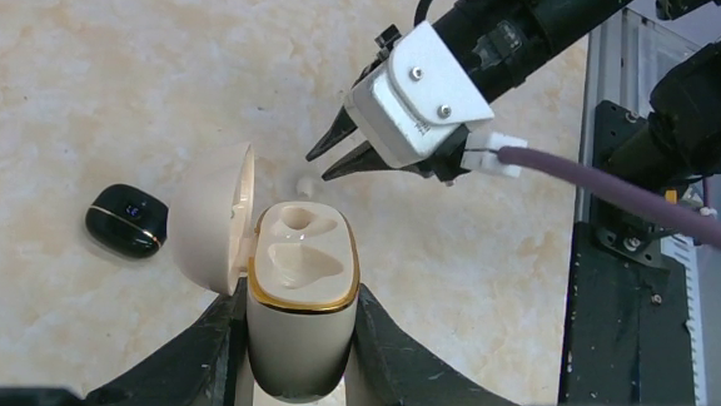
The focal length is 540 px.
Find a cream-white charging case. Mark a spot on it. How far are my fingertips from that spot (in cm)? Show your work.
Where the fingertips would meet: at (297, 297), depth ≈ 14.9 cm
Cream-white charging case: at (294, 255), depth ≈ 11.4 cm
Ahead = object depth - fingertip depth = 11.4 - 14.9 = -3.5 cm
Right of the fingertips ≈ -0.1 cm
Down from the fingertips ≈ -1.3 cm
Distance = sqrt(ahead^2 + right^2 + down^2) = sqrt((-3.5)^2 + (-0.1)^2 + (-1.3)^2) = 3.7 cm
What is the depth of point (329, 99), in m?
0.487
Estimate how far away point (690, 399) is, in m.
0.435
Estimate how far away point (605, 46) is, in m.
0.658
